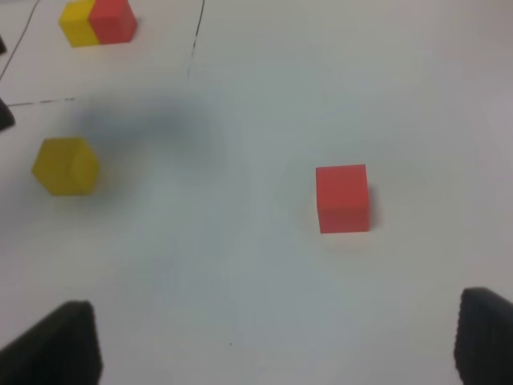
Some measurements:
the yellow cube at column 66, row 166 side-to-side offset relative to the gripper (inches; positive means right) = -6.2
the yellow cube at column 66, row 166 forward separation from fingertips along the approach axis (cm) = 27.7
